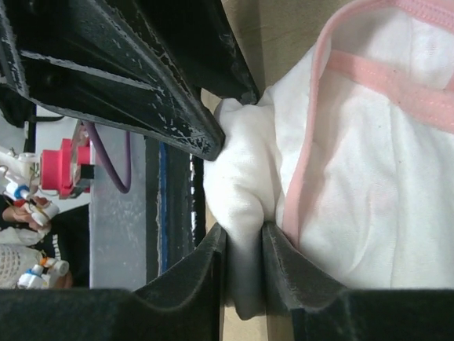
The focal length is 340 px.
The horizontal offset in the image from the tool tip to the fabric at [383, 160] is forty-three millimetres right.
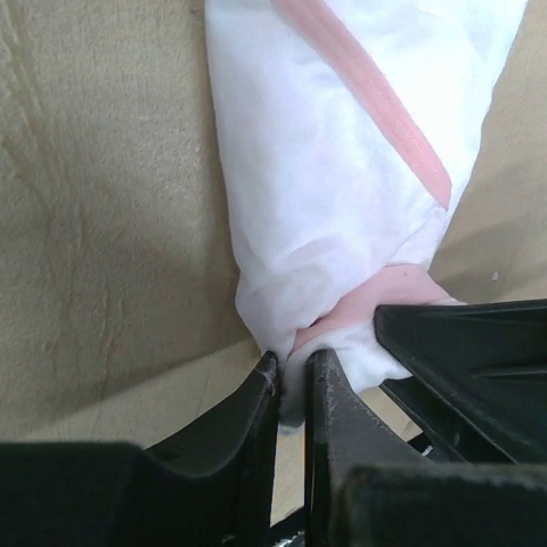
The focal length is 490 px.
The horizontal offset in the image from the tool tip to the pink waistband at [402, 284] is thirty-two millimetres right.
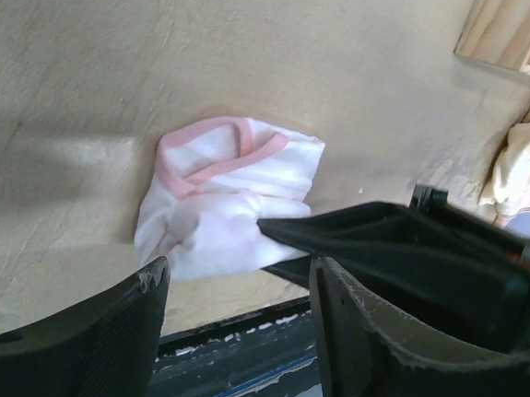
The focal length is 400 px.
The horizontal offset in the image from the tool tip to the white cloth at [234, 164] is nine millimetres left.
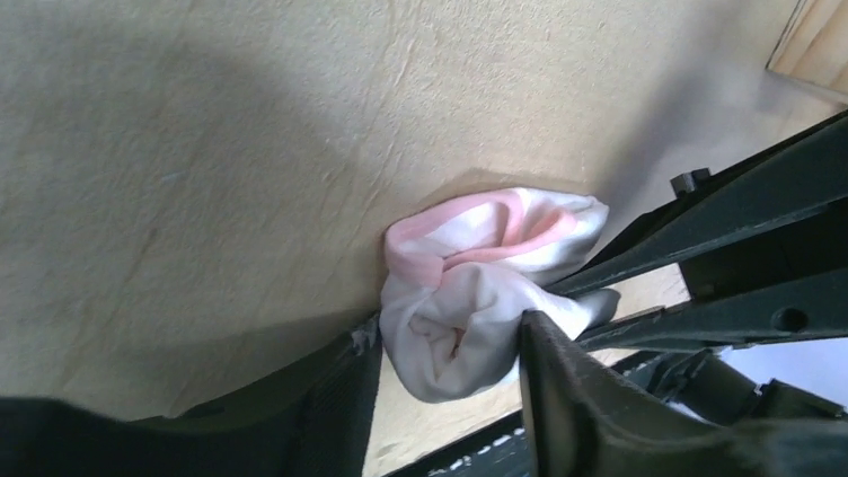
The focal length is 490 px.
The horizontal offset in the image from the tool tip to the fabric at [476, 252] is five millimetres right.
